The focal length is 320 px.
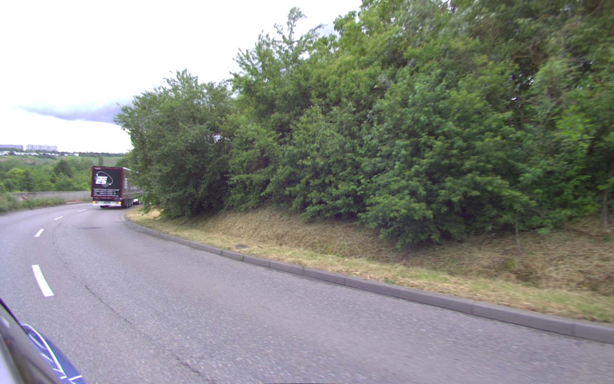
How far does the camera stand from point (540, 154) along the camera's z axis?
5.77 m

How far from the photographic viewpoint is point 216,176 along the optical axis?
12.7 m

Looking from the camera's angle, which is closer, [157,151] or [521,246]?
[521,246]

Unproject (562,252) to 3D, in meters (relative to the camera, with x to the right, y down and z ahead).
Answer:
(4.13, 0.95, 5.05)

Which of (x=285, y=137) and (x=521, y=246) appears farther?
(x=285, y=137)

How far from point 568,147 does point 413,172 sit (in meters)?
2.85

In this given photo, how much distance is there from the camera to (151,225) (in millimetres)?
14471

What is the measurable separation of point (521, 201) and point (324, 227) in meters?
4.51

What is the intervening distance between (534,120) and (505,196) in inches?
72.3

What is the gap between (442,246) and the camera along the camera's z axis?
625 centimetres

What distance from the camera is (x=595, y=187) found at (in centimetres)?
567

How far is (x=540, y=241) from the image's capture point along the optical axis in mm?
5442

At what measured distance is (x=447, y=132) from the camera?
20.2 feet

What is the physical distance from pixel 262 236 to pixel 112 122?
791cm

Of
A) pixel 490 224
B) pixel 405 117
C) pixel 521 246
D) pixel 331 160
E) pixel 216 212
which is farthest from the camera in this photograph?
pixel 216 212

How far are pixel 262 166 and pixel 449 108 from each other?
6.75 meters

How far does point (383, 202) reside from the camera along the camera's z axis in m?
7.14

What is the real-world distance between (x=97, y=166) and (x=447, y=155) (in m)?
30.9

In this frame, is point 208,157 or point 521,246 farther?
point 208,157

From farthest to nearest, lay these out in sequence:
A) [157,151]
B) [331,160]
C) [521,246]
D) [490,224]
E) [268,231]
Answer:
[157,151] > [268,231] > [331,160] > [490,224] > [521,246]

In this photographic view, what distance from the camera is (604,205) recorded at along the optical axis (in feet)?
17.5

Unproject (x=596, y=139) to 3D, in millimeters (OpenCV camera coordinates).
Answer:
(4962, -850, 5375)

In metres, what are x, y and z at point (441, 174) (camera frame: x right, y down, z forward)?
(2.65, -0.30, 6.09)
